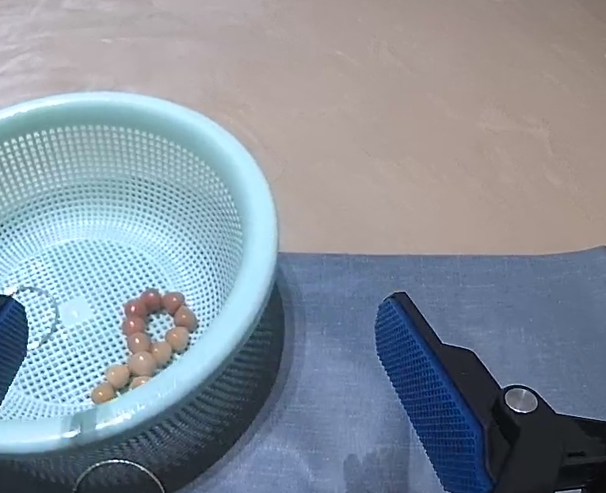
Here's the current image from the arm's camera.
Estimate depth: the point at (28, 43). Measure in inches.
17.9

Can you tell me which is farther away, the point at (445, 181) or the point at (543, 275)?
point at (445, 181)

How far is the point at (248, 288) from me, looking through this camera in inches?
7.0

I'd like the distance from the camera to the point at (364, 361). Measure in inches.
9.3

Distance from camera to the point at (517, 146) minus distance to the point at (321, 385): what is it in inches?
4.5

